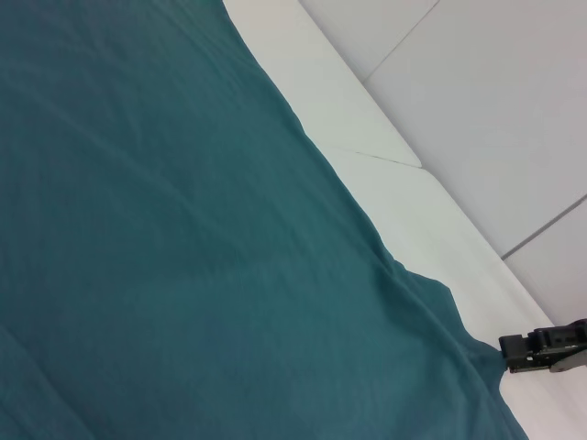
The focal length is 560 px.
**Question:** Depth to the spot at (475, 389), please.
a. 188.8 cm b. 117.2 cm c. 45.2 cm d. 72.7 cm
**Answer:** c

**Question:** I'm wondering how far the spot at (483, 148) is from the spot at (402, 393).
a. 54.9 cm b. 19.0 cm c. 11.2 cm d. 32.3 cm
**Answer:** a

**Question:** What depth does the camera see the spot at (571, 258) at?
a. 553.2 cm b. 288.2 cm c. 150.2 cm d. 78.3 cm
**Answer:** d

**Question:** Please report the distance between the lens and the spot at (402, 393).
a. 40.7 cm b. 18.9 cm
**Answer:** a

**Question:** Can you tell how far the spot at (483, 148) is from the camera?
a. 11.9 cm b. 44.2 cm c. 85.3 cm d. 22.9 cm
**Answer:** c

